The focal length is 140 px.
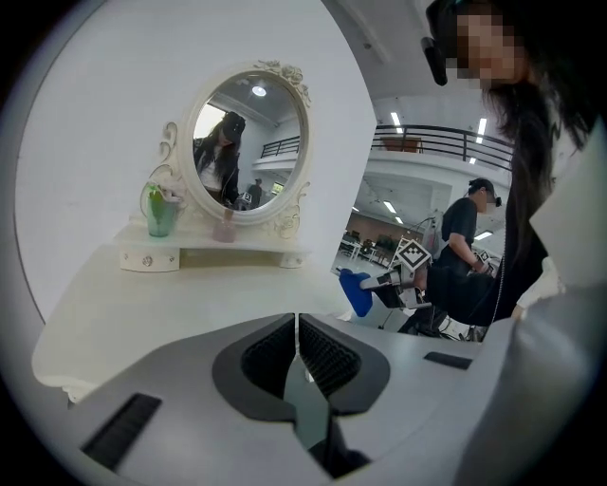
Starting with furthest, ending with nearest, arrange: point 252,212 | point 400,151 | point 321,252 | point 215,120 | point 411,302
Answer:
1. point 400,151
2. point 321,252
3. point 252,212
4. point 215,120
5. point 411,302

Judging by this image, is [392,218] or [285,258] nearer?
[285,258]

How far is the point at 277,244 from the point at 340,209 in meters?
0.586

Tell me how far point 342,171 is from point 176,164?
87.7cm

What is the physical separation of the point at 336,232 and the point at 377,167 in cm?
264.2

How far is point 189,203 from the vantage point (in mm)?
390

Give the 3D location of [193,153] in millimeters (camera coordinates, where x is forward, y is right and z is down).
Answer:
(338, -331, -277)

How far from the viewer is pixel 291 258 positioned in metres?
0.645

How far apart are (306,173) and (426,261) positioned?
60.9 centimetres

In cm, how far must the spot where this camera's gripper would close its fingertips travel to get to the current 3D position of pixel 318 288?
47.8

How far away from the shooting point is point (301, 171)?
63.0 cm

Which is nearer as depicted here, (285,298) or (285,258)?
(285,298)

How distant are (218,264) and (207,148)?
404mm

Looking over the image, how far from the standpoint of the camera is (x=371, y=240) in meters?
4.578

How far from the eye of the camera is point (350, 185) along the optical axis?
3.252 ft

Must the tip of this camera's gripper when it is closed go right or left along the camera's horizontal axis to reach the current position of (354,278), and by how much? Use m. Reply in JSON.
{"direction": "right", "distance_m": 0.147}

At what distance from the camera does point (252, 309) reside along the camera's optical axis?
13.00 inches

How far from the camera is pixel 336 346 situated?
6.6cm

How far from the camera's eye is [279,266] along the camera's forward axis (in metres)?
0.629

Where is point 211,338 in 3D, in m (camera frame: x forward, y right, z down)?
(0.063, -0.049, 0.053)

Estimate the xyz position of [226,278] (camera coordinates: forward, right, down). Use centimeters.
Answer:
(41.4, -23.3, 11.2)

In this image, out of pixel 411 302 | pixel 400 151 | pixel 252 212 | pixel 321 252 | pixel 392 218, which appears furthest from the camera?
pixel 392 218

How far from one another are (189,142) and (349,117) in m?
0.916

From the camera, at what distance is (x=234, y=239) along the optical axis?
1.574 feet

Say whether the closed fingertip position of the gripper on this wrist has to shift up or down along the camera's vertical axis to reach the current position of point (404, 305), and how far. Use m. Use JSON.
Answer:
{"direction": "down", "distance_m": 0.097}

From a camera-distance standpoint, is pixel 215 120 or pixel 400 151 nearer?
pixel 215 120

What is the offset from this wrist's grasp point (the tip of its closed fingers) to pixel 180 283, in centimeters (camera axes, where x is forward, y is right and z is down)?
(19.7, -32.4, 5.4)
